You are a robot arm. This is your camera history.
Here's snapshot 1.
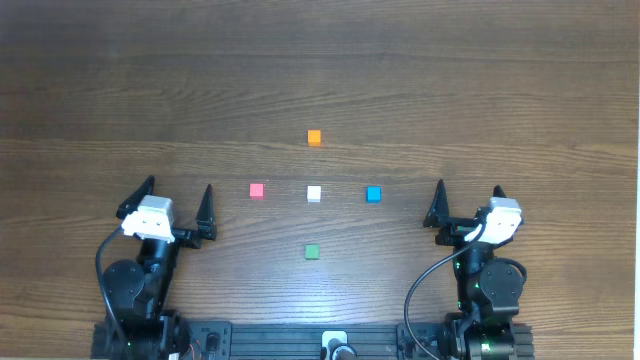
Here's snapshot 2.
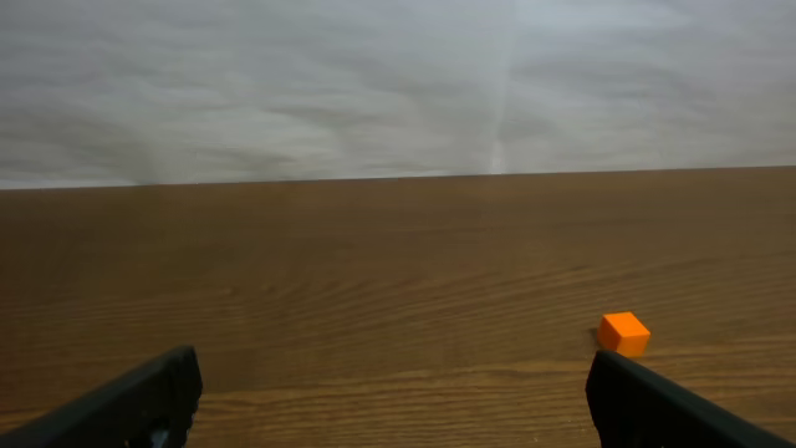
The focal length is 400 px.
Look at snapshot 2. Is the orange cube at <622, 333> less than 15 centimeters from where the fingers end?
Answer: No
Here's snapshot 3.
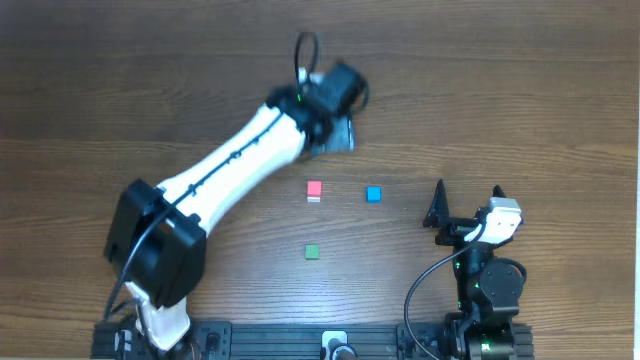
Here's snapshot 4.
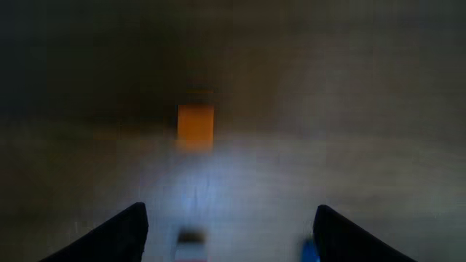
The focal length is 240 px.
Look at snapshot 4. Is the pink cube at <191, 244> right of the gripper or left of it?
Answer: left
